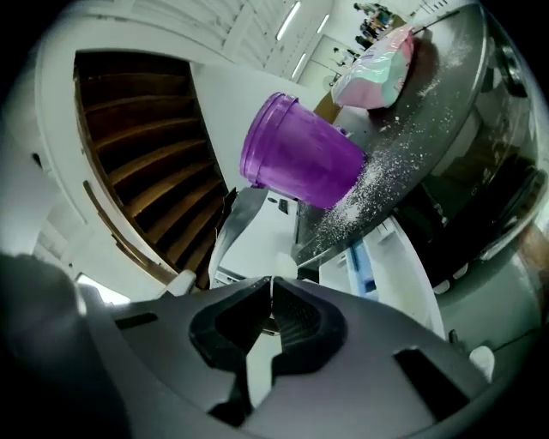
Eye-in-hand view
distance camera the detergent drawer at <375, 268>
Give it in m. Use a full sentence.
Looking through the camera, the detergent drawer at <375, 268> is about 0.131 meters away.
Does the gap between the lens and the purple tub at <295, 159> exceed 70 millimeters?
yes
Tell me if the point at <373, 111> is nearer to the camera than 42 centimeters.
yes
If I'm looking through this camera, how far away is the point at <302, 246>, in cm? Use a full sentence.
In this image, the depth of the point at <302, 246> is roughly 24.7 centimeters.
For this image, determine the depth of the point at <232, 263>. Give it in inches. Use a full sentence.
Seen from the camera, the point at <232, 263> lies at a depth of 19.7 inches.
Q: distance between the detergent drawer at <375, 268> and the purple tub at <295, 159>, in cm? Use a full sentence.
Measured in 3D, the distance from the detergent drawer at <375, 268> to the purple tub at <295, 159> is 17.7 centimeters.
